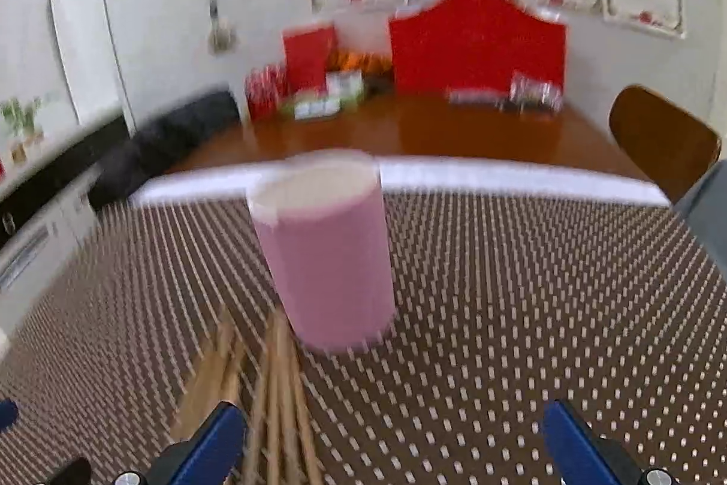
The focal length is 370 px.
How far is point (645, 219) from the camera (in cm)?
35.1
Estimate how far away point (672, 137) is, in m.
0.548
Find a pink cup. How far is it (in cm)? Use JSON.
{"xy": [319, 214], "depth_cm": 18.7}
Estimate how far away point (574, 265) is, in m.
0.306
